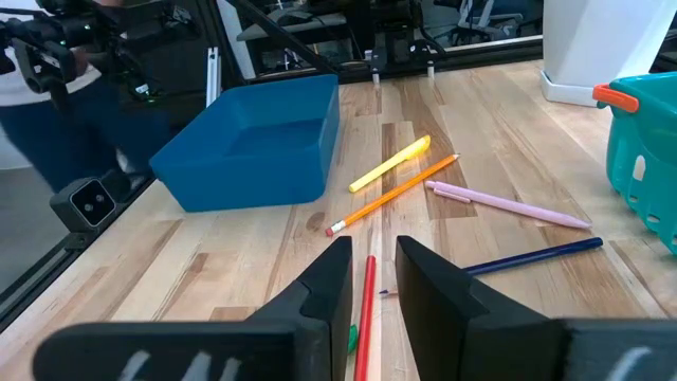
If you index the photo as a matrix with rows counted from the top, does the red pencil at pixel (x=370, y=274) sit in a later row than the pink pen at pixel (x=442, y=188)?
Yes.
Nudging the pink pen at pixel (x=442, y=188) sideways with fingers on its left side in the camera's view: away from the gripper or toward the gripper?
Away from the gripper.
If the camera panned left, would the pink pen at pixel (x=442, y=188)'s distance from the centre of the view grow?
Yes.
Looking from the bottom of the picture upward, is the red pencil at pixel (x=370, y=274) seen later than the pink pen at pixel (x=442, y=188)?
No.
